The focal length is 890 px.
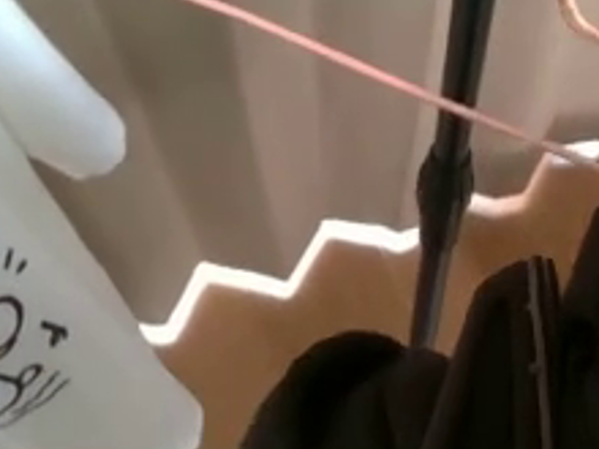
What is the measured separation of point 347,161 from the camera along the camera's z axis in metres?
1.198

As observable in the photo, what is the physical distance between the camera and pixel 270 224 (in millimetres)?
1258

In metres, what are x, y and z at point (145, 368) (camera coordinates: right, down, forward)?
(-0.120, 0.117, 0.750)

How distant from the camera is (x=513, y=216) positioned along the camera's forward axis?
1.433 m

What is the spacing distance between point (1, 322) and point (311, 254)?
0.862 m

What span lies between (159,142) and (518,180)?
615 millimetres

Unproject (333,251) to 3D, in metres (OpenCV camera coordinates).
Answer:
(0.056, 0.042, 1.416)

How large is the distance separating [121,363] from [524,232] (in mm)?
871

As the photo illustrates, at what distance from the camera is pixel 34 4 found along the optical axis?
2.745 ft

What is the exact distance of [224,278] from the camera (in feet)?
4.436

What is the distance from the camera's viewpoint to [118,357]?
2.283ft

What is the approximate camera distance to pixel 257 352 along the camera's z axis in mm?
1337

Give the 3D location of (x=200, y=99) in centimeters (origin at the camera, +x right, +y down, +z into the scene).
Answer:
(-9.7, -12.9, 99.7)

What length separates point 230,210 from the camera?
47.51 inches

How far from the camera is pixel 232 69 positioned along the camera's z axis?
961 mm

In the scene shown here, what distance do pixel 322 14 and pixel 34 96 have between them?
0.445 m
